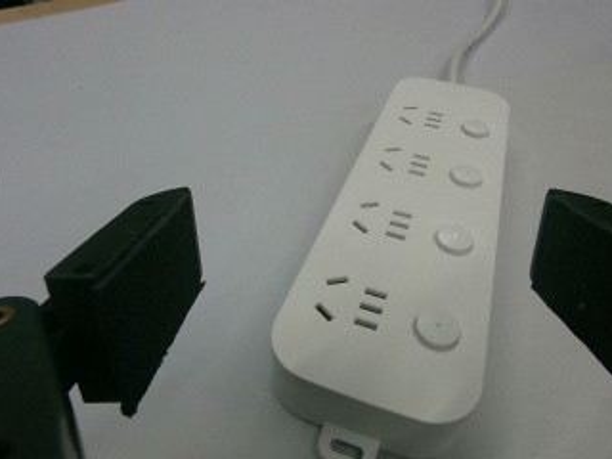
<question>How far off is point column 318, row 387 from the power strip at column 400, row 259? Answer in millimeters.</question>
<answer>59</answer>
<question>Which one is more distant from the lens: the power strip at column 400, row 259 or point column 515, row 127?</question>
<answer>point column 515, row 127</answer>
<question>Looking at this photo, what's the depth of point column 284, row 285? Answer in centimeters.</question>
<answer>18.7</answer>
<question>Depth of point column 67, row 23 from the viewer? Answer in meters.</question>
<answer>0.406</answer>
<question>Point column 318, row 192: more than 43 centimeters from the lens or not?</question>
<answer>No</answer>
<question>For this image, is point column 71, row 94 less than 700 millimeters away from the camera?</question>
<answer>Yes</answer>
